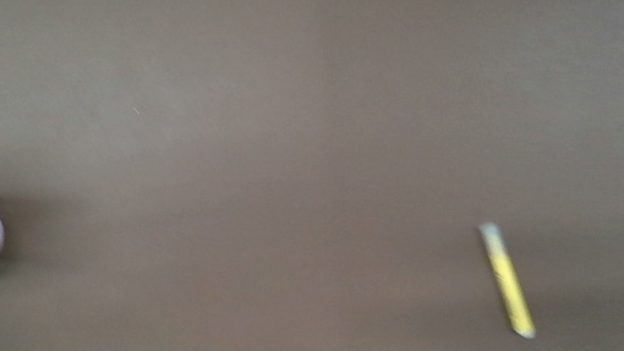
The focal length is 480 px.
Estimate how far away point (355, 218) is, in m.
0.54
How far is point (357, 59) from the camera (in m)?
0.50
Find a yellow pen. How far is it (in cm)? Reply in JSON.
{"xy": [502, 267], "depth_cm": 52.2}
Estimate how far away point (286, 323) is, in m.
0.57
